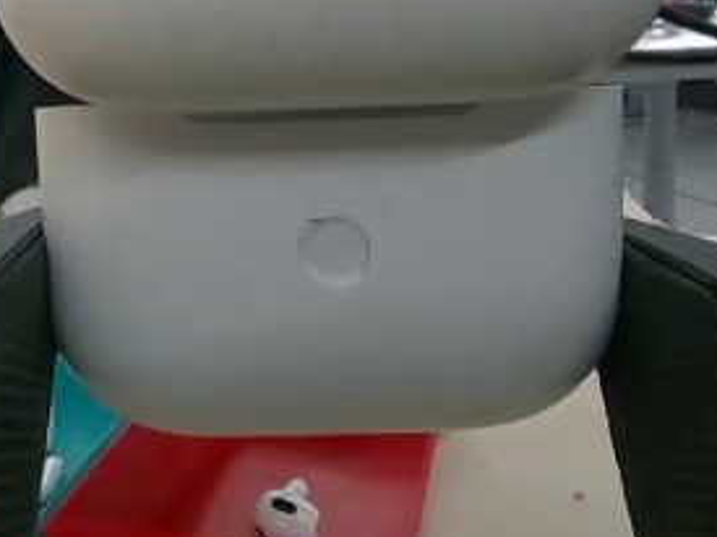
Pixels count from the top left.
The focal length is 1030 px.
Q1. Depth reading at the spot at <478, 113>?
A1. 3.3 in.

Q2. Kindly provide the distance between the spot at <478, 113> and the spot at <392, 361>.
A2. 0.9 in.

Q3. How far back from the lens is the spot at <392, 361>?
A3. 3.4 in.

Q4. Can you tell how far the spot at <598, 100> is from the camera?
A4. 3.5 in.

Q5. Estimate the real-world distance between the spot at <439, 238> and the spot at <598, 100>.
A5. 0.7 in.

Q6. Quick one: depth of the spot at <426, 248>?
A6. 3.4 in.

